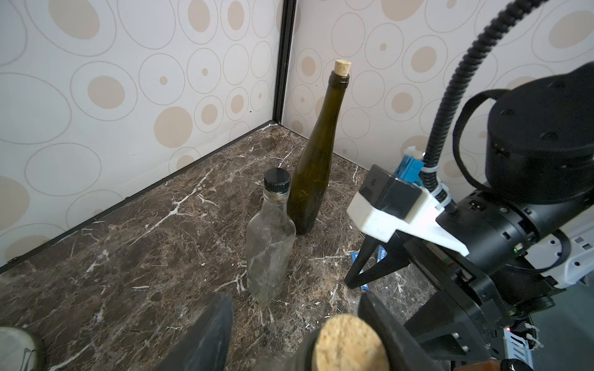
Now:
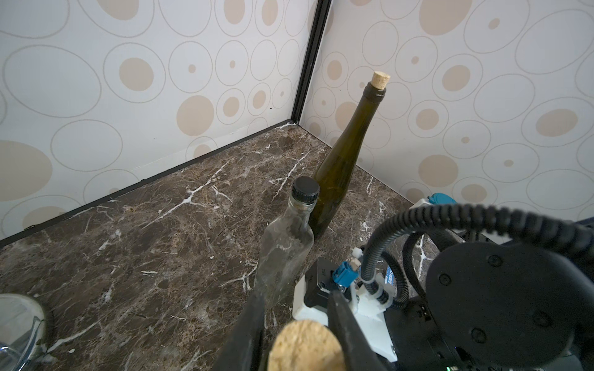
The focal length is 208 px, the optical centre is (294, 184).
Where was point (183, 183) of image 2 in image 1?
[168, 196]
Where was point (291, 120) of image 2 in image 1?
[273, 120]
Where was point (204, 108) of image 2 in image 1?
[181, 119]
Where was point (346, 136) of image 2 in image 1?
[319, 126]
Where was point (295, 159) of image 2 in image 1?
[279, 158]
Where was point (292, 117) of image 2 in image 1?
[273, 118]
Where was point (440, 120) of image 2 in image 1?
[414, 101]
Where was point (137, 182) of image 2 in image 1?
[121, 200]
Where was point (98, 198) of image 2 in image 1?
[82, 221]
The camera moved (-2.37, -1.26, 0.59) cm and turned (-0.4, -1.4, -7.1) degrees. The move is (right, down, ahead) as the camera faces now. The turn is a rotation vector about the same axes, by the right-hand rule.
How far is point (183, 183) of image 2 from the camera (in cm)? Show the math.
Match in image 1: (168, 196)
Lens distortion: small
Without the rotation = (168, 196) rotated by (0.4, 1.4, 7.1) degrees = (174, 179)
Shift in x = 174 − 183 = -9 px, too small to triangulate
Estimated depth ≈ 51.0 cm
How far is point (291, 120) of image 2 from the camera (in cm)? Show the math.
Match in image 1: (273, 120)
Lens distortion: small
Without the rotation = (273, 120) rotated by (0.4, 1.4, 7.1) degrees = (286, 117)
Shift in x = 286 − 291 = -5 px, too small to triangulate
Estimated depth ≈ 88.1 cm
